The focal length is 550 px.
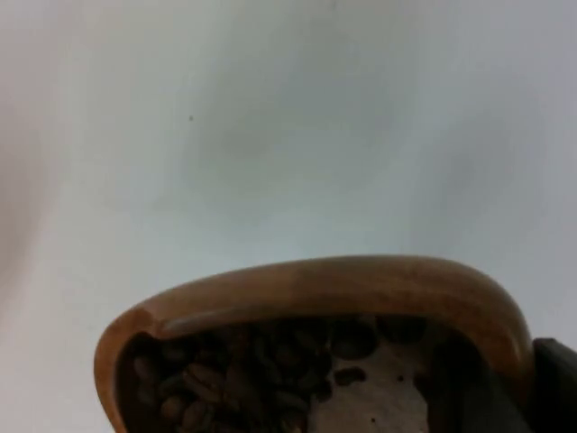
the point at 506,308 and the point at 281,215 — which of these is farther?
the point at 281,215

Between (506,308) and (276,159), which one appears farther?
(276,159)

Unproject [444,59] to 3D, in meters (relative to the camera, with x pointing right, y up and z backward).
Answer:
(0.076, 0.084, -0.270)

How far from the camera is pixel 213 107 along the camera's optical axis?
0.269 metres

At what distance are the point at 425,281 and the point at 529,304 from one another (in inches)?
8.28

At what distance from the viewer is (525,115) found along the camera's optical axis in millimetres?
275

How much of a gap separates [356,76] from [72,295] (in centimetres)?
17.8

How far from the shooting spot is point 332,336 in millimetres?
121

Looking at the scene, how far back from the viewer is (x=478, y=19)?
10.56 inches

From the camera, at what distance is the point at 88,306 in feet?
0.914

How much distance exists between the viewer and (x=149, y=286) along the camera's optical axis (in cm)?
27.8

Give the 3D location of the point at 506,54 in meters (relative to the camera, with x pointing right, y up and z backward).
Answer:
(0.107, 0.087, -0.271)

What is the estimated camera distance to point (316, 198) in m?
0.277

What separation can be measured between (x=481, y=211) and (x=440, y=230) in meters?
0.023

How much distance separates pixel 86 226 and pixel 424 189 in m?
0.170

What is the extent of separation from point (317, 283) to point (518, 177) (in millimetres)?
209

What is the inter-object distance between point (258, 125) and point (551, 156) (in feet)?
0.485

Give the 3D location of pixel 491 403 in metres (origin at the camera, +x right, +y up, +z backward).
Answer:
(0.033, -0.028, -0.090)

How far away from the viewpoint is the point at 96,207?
0.272 metres

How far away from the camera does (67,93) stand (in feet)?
0.868
